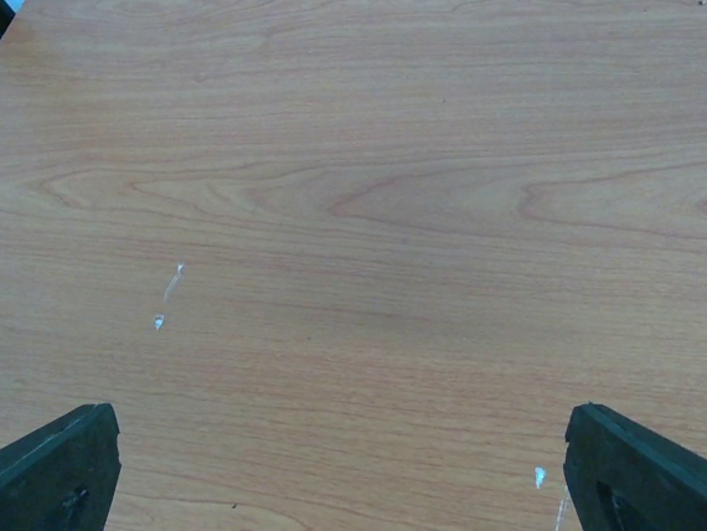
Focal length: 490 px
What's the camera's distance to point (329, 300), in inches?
10.2 in

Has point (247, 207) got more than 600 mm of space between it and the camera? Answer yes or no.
no

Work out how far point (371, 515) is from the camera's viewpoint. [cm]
21.4 cm

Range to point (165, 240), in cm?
28.7 cm

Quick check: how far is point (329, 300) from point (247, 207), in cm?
8.0 cm

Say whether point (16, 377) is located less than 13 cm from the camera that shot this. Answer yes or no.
no

